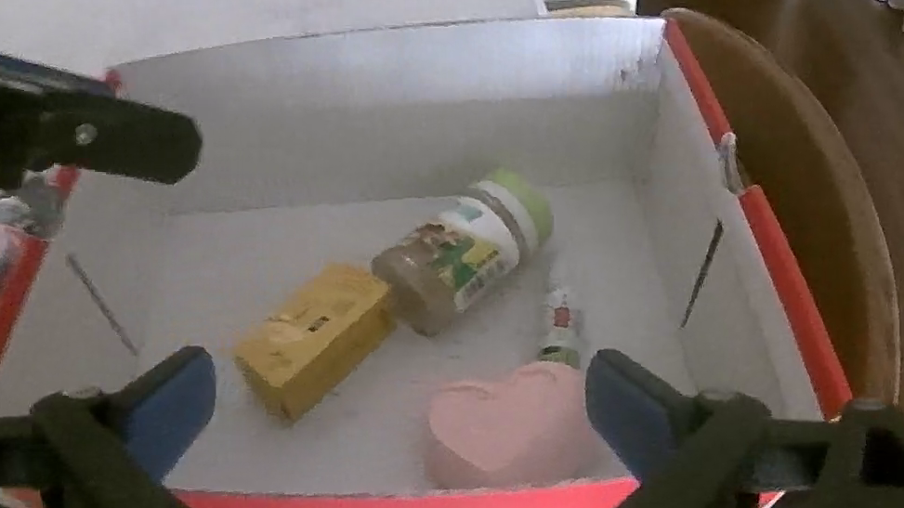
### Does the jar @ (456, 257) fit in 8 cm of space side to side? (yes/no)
yes

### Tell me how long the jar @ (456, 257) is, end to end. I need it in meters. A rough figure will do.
The overall length of the jar @ (456, 257) works out to 0.09 m.

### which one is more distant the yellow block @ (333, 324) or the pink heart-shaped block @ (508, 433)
Of the pair the yellow block @ (333, 324) and the pink heart-shaped block @ (508, 433), the one farther out is the yellow block.

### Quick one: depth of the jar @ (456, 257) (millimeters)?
The z-distance from the camera to the jar @ (456, 257) is 304 mm.

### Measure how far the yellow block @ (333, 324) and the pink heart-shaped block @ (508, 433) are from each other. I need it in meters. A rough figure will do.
The 3D distance between the yellow block @ (333, 324) and the pink heart-shaped block @ (508, 433) comes to 0.09 m.

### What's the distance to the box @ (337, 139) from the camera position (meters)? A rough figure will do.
The box @ (337, 139) lies at roughly 0.36 m from the camera.

